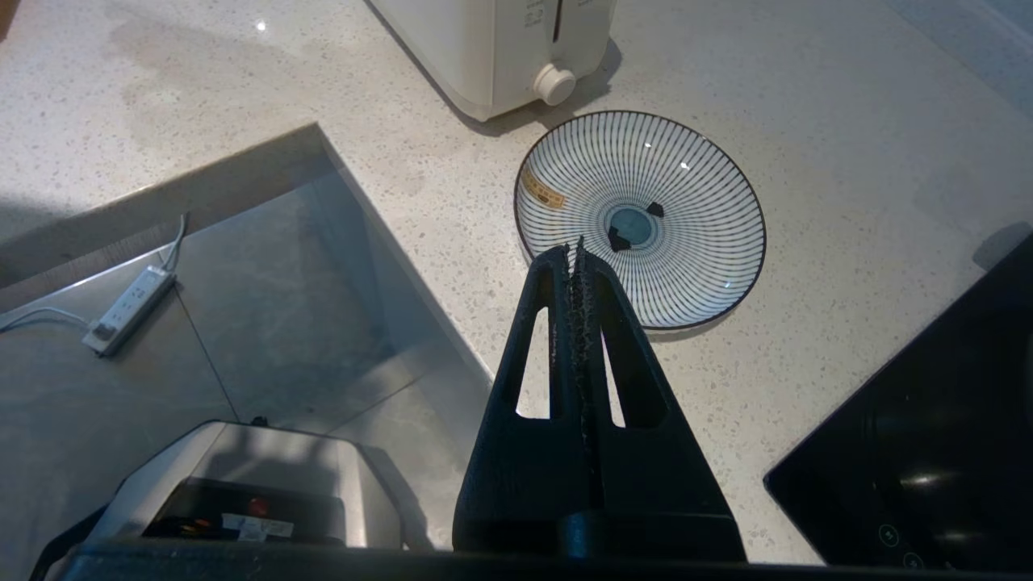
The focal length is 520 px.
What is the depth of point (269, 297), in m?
1.225
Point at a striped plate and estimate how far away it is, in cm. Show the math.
Position in the image: (701, 266)
Opposite edges: (528, 151), (757, 277)
Size in pixels = sqrt((757 - 528)^2 + (277 - 151)^2) = 261 px
Real size: about 18.6 cm
Depth = focal length * real size / size in pixels = 520 * 18.6 / 261 = 37.1 cm
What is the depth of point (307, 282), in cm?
125.2
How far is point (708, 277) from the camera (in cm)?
37.7
